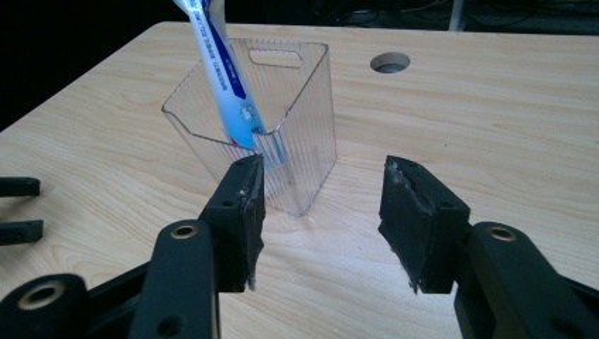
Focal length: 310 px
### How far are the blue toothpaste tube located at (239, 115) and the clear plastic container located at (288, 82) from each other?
56mm

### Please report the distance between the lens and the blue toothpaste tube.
246mm

